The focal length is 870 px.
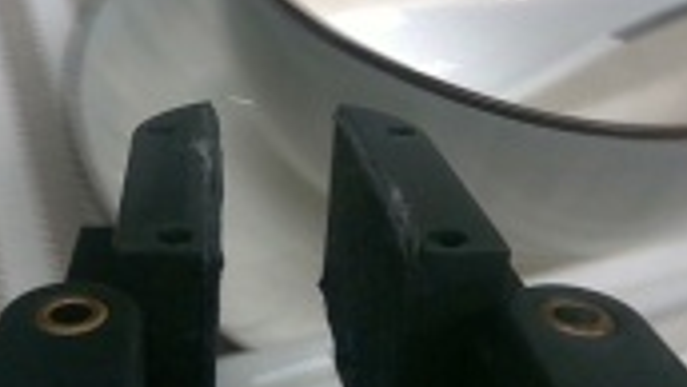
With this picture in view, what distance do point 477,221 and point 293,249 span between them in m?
0.115

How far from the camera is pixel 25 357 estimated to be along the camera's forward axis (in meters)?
0.063

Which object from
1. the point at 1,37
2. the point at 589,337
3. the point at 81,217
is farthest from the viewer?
the point at 1,37

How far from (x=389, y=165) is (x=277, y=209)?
0.111m

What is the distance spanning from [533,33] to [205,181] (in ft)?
0.390

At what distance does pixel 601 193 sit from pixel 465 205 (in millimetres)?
61

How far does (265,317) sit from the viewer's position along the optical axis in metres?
0.175

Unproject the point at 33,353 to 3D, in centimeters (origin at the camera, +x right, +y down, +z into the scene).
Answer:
(-2.4, 1.2, 6.4)

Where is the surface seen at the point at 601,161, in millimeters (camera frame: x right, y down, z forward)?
(36, -5, 132)

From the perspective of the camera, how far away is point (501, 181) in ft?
0.452

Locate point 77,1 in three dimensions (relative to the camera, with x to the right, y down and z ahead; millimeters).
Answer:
(-77, -56, 243)

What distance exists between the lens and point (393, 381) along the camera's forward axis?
8.0cm

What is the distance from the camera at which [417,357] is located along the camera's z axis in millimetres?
79

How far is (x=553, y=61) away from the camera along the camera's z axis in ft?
0.596

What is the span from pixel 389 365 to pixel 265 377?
0.191ft

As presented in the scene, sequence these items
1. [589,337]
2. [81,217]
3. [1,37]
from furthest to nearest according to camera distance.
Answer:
[1,37] → [81,217] → [589,337]

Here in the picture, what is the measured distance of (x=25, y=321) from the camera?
0.067 meters

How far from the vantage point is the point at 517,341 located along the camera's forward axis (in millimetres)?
73

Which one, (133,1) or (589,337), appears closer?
(589,337)

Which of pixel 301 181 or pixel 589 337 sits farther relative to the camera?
pixel 301 181

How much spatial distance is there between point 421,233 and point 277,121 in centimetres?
8.3

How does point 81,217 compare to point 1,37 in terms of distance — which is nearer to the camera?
point 81,217

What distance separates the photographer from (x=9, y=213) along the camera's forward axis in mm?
188
